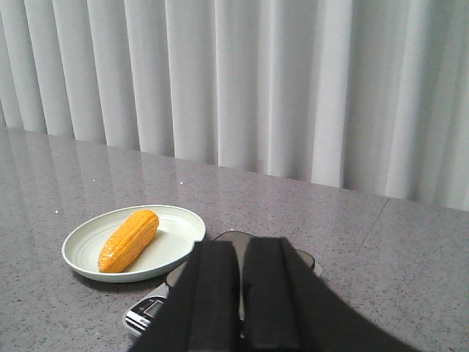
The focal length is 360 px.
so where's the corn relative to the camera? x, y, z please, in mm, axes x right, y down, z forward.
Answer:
(-140, 101, 481)
